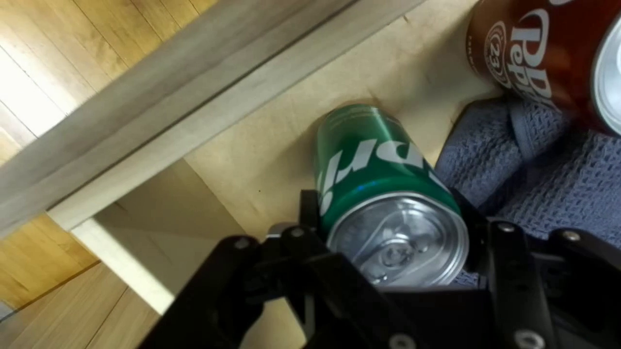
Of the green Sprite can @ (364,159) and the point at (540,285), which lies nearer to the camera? The point at (540,285)
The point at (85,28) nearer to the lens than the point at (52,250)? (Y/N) Y
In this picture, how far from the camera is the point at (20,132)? About 1049 mm
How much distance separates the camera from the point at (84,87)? About 997 mm
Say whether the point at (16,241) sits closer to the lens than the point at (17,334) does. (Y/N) N
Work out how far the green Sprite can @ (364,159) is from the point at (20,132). About 1267 mm
